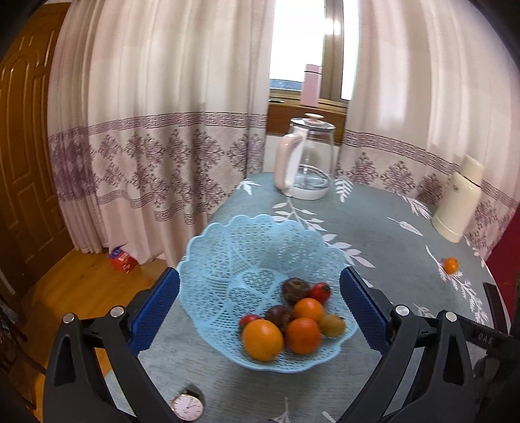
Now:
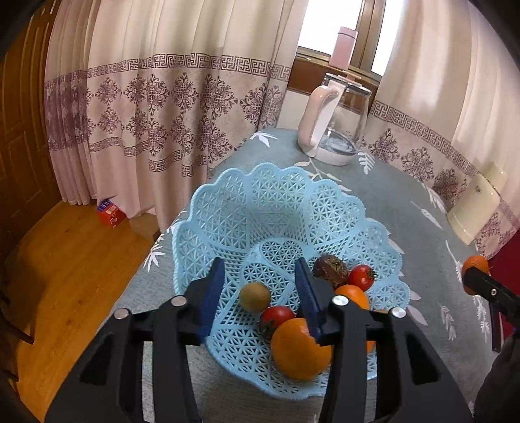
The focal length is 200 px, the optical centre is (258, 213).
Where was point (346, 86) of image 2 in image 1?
[309, 129]
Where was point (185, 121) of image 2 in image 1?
[182, 174]
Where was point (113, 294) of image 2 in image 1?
hidden
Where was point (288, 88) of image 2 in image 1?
[267, 133]
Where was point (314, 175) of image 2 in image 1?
[289, 213]
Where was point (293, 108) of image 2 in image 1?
[275, 151]
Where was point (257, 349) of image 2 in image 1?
[236, 342]
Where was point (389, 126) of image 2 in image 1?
[363, 150]
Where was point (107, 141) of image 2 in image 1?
[113, 194]
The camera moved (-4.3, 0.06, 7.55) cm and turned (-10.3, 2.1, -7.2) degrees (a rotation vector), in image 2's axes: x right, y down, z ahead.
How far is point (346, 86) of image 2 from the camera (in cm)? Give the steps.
Same point in image 1: (309, 129)
Lens distortion: too large to triangulate
Depth ~ 30.0 cm
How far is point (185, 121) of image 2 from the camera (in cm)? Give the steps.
Same point in image 1: (182, 174)
Lens distortion: too large to triangulate
Depth ~ 58.3 cm
